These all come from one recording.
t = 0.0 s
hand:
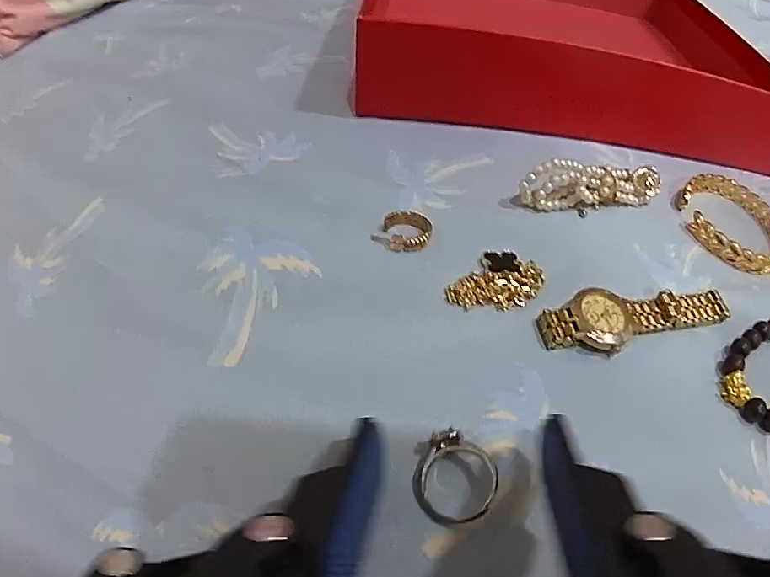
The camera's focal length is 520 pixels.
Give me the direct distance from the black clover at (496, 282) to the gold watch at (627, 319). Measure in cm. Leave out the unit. 4.5
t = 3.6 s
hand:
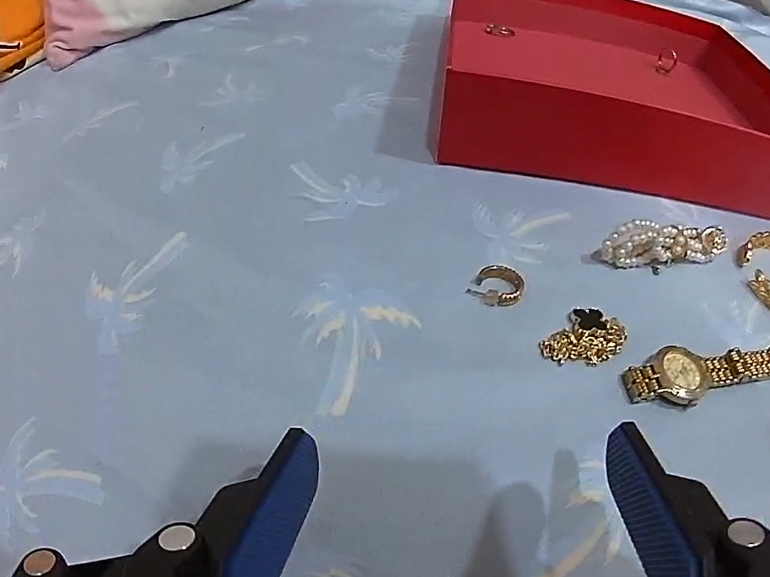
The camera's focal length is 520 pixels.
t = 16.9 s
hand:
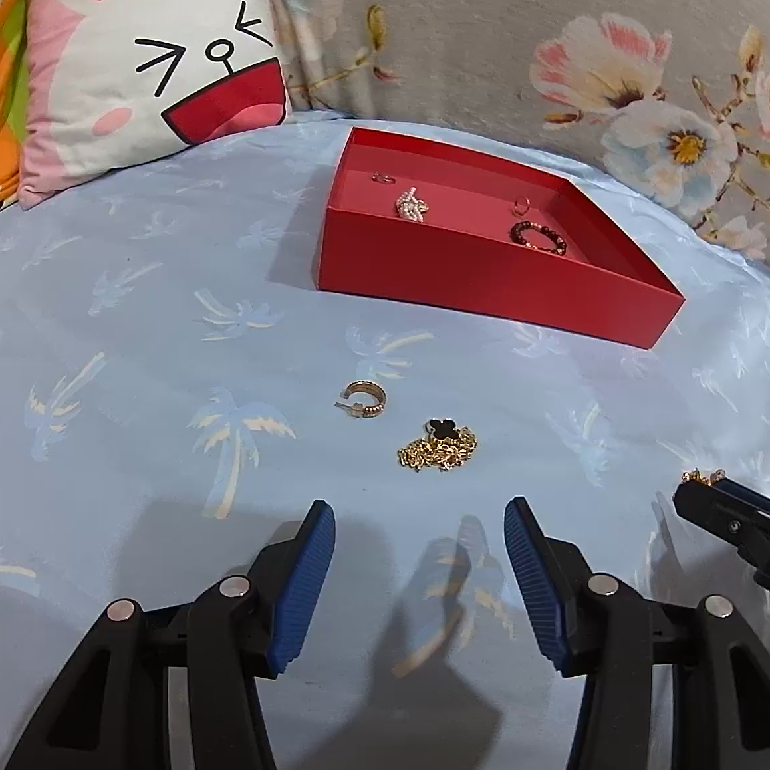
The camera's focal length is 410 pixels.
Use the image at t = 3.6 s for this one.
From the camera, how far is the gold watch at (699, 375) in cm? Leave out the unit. 16.7
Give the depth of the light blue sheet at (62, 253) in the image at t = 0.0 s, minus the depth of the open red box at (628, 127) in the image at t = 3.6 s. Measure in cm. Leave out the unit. -6.9
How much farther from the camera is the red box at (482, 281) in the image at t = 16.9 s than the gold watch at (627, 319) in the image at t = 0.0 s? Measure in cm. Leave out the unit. 5.8
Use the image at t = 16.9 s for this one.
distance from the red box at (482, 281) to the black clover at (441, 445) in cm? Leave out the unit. 10.5
